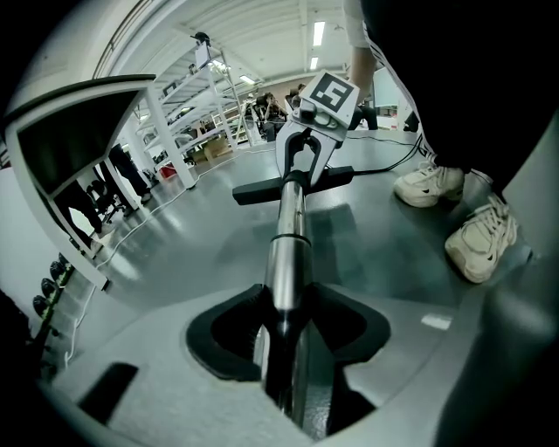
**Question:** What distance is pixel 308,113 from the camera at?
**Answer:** Looks like 18.1 cm.

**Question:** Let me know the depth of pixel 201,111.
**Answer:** That's 125.9 cm.

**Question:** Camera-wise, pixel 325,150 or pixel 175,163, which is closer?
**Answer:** Pixel 325,150 is closer to the camera.

